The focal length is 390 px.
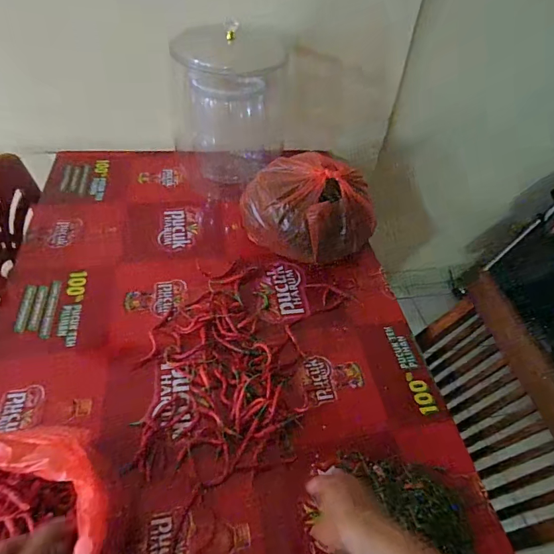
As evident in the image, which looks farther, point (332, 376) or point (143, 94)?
point (143, 94)

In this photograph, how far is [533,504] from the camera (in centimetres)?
62.5

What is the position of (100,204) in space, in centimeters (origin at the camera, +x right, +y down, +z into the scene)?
(-45.0, -18.5, 100.1)

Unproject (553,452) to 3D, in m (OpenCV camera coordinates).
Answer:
(0.433, 0.276, 0.617)

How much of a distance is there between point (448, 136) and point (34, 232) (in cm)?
124.0

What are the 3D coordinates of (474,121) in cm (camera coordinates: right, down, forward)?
(58.2, -45.9, 116.0)

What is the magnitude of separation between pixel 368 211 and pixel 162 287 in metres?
0.464

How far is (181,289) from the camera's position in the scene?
82.1cm

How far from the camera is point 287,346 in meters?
0.741

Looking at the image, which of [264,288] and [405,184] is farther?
[405,184]

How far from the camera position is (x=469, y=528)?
1.693 ft

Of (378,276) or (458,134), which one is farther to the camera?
(458,134)

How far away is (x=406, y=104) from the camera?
1407 mm

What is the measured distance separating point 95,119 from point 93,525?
5.009 feet

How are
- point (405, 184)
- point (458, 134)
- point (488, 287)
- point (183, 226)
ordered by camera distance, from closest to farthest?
point (488, 287)
point (183, 226)
point (458, 134)
point (405, 184)

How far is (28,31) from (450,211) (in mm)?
1597

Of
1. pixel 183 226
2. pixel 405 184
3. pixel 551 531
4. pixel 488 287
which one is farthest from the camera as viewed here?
pixel 405 184

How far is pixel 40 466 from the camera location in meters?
0.424

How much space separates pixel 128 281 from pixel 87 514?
50.0 cm

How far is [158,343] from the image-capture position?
2.393 feet

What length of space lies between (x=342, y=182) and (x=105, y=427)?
0.615 metres

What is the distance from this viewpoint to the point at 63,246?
0.878m

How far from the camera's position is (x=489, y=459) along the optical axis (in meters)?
0.707
